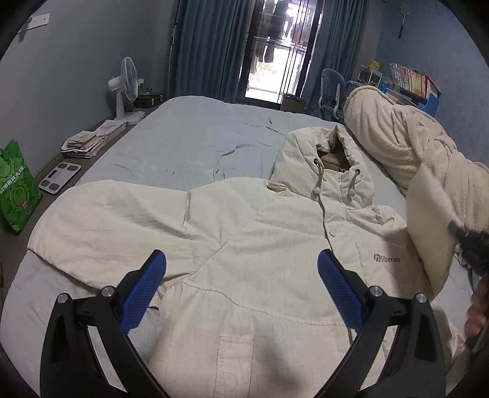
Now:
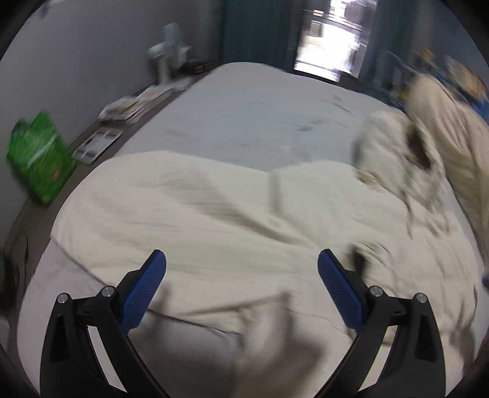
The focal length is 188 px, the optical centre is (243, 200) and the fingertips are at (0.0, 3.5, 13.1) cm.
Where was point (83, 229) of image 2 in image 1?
[53, 238]
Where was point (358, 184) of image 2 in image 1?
[266, 192]
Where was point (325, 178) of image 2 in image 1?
[232, 190]
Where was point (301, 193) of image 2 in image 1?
[208, 204]
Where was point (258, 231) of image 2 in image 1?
[170, 232]
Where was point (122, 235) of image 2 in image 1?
[81, 240]
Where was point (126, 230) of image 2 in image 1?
[83, 236]
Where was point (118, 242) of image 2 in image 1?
[78, 245]
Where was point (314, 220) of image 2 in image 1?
[215, 223]
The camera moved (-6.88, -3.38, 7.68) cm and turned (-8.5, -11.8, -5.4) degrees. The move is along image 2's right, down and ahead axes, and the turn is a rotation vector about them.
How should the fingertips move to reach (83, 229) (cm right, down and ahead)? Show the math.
In image 1: (53, 238)
Lens distortion: too large to triangulate
Depth: about 17.1 cm
Right of the camera: about -20.2 cm
Down from the camera: about 3.6 cm
Offset = (right, down, depth) - fingertips = (-20.2, 3.6, 17.1) - (0.0, 3.5, 13.1) = (-20.2, 0.1, 4.0) cm
Between the fingers? no
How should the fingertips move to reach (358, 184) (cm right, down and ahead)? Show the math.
In image 1: (266, 192)
Lens distortion: too large to triangulate
Depth: about 26.6 cm
Right of the camera: about 18.8 cm
Down from the camera: about -2.6 cm
Offset = (right, down, depth) - fingertips = (18.8, -2.6, 26.6) - (0.0, 3.5, 13.1) = (18.8, -6.1, 13.5) cm
Between the fingers? no
